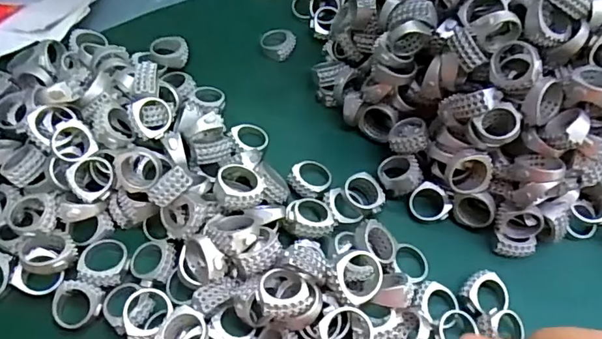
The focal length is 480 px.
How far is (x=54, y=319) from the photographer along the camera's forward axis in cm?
23.0

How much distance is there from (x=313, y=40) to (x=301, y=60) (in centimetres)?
1.9

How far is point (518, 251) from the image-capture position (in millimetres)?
265

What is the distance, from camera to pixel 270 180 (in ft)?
0.855

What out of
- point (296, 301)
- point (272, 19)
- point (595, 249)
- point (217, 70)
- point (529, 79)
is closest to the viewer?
point (296, 301)

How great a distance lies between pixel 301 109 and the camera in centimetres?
31.2

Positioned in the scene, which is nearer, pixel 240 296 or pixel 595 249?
pixel 240 296

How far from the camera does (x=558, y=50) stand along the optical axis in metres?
0.249

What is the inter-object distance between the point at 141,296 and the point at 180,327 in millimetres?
27

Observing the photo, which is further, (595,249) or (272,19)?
(272,19)

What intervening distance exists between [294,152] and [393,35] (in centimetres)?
8.8

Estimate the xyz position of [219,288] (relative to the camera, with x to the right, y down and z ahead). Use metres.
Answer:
(-0.039, 0.056, 0.229)

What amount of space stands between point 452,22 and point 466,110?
0.162ft

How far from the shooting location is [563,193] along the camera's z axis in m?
0.259

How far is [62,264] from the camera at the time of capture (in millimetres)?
237

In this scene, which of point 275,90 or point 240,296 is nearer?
point 240,296

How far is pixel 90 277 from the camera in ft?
0.781

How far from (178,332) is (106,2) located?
0.237 meters

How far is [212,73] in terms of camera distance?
1.044ft

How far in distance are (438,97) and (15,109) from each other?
0.244 meters

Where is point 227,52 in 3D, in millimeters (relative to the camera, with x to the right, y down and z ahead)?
(-51, -81, 333)

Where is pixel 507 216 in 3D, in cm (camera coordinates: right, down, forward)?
(11.2, 2.5, 26.1)

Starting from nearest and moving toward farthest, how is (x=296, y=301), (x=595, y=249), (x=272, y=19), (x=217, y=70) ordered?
(x=296, y=301), (x=595, y=249), (x=217, y=70), (x=272, y=19)
